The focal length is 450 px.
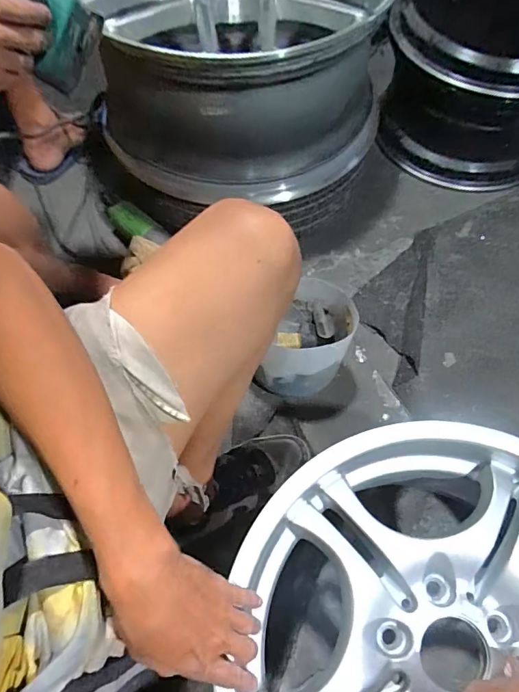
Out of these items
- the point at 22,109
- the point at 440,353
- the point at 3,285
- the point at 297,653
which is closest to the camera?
the point at 3,285

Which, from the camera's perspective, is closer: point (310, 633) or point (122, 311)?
point (122, 311)

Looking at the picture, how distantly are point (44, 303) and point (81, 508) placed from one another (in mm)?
143

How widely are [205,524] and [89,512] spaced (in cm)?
32.1

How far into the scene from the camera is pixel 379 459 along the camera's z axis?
1.655ft

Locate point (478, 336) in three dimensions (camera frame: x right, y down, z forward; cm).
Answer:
(41.5, -1.2, 83.3)

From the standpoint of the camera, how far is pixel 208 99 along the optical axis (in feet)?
2.417

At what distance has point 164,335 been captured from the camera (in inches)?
15.32

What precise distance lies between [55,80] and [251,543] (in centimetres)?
61.4

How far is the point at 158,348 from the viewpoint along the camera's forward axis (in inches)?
15.49

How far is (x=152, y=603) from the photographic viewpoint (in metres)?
0.301

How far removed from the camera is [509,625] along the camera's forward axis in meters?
0.420

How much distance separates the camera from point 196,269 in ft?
1.288

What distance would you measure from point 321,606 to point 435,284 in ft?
2.069

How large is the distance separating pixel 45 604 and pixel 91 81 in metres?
0.910

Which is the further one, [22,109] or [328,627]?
[22,109]

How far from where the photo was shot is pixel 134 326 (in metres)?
0.389

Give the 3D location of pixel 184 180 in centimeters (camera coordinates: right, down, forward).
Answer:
(-12.6, -27.8, 84.3)

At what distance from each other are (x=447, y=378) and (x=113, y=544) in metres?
0.657

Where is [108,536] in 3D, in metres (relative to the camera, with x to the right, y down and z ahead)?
(-0.101, 0.131, 0.301)

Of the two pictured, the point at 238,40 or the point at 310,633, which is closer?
the point at 310,633

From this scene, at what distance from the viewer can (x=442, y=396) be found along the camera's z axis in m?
0.764

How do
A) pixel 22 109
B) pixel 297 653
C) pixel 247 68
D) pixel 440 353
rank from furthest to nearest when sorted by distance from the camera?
pixel 22 109
pixel 440 353
pixel 247 68
pixel 297 653
